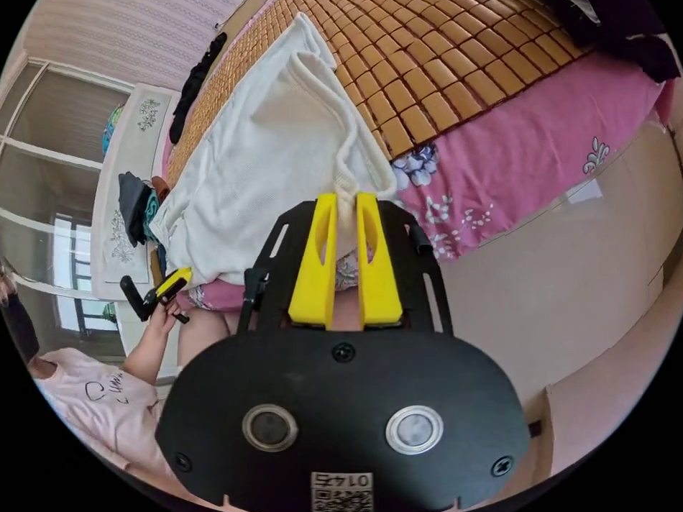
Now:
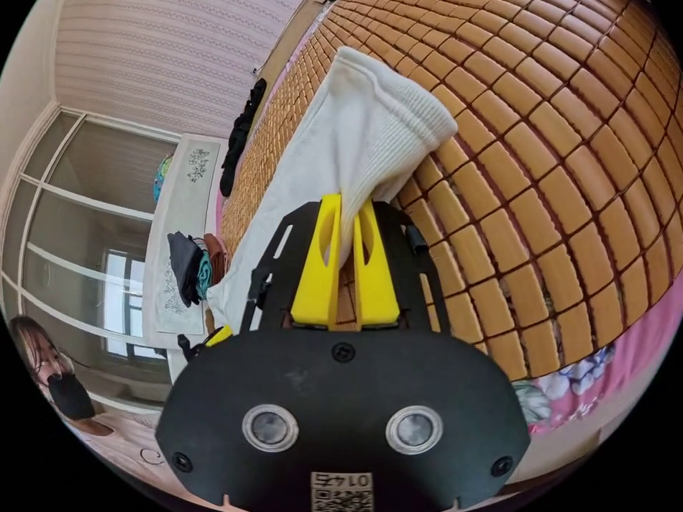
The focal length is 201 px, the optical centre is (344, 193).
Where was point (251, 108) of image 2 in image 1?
[209, 58]
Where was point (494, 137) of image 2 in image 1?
[354, 52]
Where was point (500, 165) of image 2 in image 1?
[354, 64]
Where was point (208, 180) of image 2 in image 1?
[156, 129]
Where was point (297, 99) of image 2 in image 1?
[253, 47]
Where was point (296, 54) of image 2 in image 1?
[260, 13]
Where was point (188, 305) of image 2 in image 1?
[134, 246]
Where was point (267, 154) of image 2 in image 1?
[222, 91]
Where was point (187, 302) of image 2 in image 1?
[133, 241]
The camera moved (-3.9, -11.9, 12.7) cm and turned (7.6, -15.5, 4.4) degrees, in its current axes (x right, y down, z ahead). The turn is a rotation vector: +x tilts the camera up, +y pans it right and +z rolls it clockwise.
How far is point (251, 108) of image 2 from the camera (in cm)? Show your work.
Same point in image 1: (209, 58)
Lens distortion: too large to triangulate
Depth ≈ 100.1 cm
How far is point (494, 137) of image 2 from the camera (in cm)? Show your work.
Same point in image 1: (354, 52)
Lens distortion: too large to triangulate
Depth ≈ 11.4 cm
